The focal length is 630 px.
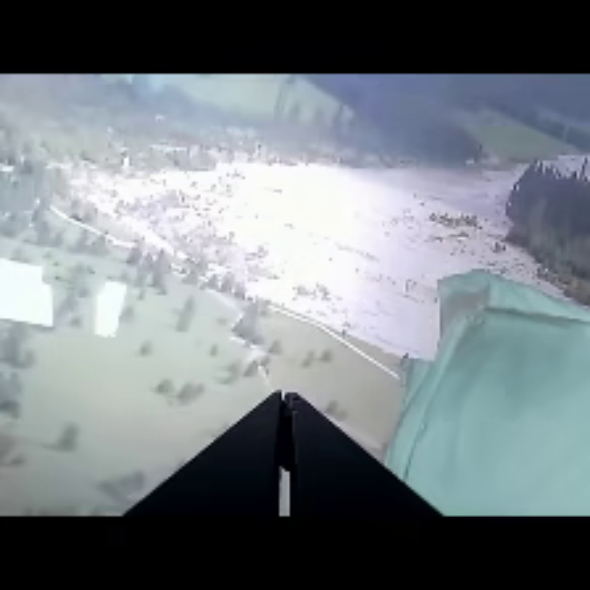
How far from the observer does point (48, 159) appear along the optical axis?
382 millimetres

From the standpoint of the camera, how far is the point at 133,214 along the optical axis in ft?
1.312

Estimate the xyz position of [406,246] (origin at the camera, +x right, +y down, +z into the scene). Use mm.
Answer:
(94, -43, 453)

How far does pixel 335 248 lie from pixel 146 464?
0.196 m

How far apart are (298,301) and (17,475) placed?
0.710 feet

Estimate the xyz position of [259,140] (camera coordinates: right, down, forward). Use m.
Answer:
(-0.010, -0.109, 0.417)

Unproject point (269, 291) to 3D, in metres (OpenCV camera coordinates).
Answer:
(-0.003, -0.010, 0.431)

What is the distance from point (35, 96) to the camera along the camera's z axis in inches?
14.80

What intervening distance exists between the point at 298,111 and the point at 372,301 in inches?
5.57

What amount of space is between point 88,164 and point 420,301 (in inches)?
9.77

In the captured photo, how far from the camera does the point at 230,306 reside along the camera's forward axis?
16.76 inches

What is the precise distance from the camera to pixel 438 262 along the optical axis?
46.3cm

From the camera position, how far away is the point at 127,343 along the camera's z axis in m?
0.411

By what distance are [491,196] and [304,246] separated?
15.0 cm

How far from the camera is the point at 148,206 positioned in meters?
0.402

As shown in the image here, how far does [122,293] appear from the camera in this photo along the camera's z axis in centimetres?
40.6

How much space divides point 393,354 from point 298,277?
9.5cm

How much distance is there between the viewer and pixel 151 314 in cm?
41.2
